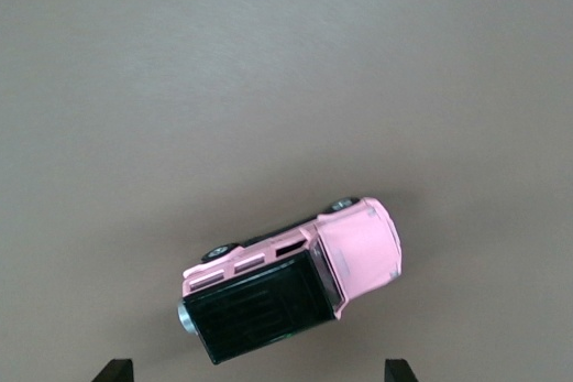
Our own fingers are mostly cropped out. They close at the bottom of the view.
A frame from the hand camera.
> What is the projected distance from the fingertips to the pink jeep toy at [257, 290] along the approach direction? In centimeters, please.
5.9 cm
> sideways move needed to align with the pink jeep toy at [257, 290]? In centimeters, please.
left by 0.5 cm
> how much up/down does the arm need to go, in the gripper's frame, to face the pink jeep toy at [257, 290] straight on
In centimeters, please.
up by 1.4 cm
